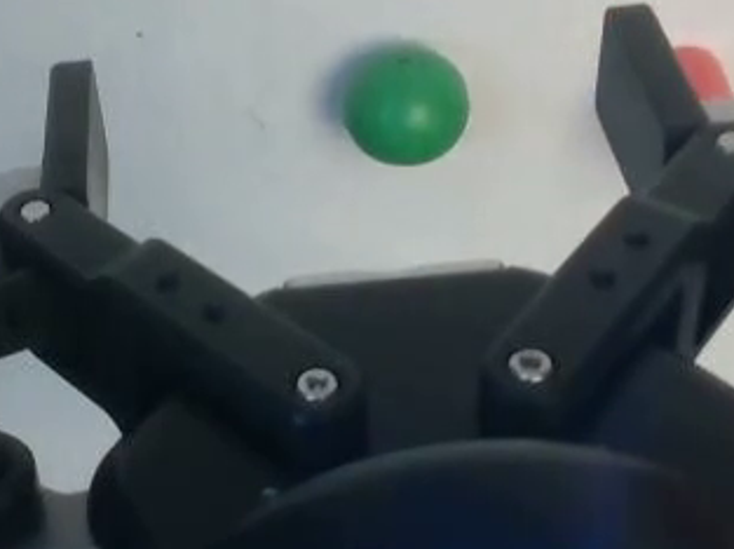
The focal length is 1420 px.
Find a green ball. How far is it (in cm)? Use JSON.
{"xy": [406, 106], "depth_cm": 49.2}
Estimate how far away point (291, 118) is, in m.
0.545
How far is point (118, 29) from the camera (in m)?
0.524
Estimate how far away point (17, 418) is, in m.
0.664
